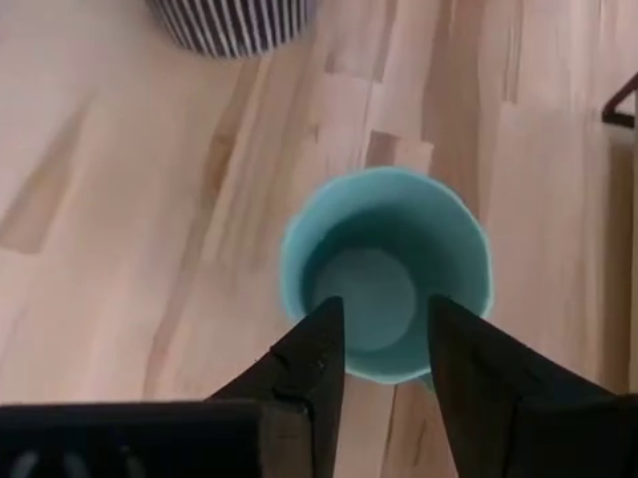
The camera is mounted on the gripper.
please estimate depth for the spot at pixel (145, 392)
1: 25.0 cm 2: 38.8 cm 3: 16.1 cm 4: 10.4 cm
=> 1
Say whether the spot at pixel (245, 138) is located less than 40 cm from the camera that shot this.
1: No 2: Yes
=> 2
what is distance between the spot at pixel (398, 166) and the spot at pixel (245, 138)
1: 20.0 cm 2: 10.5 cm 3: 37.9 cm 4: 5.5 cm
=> 2
